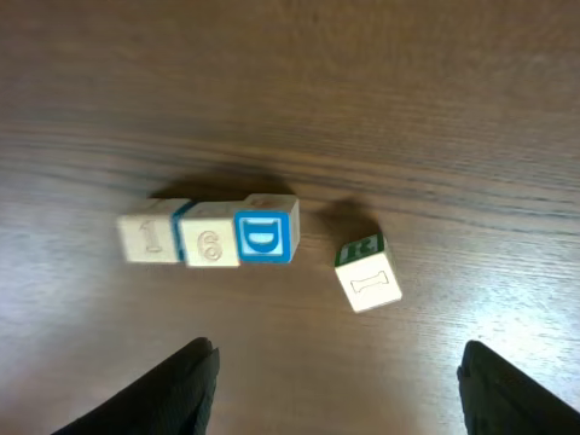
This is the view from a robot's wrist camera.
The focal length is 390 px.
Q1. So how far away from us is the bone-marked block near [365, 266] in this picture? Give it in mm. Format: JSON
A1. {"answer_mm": 215}

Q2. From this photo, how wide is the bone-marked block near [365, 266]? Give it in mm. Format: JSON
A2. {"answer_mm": 31}

